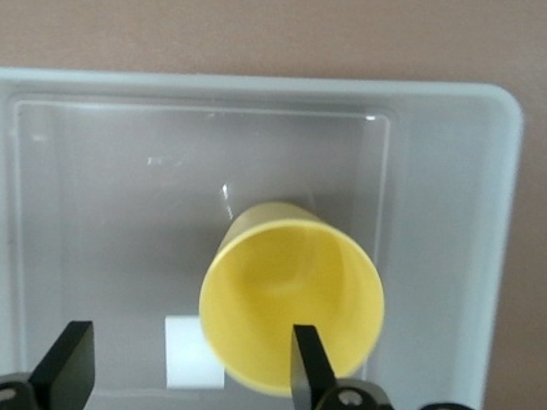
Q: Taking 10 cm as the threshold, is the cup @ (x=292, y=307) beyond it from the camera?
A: Yes.
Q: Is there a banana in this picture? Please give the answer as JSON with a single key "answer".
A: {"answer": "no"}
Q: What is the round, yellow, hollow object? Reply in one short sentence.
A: It is a yellow plastic cup.
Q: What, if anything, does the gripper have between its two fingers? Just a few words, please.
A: Nothing gripped; the fingers are open
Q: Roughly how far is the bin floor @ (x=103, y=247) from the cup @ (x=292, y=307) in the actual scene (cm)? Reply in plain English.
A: Around 11.4 cm, point to point.
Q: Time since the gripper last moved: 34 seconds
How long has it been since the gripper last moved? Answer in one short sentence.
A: It has been 34 seconds since the gripper last moved.
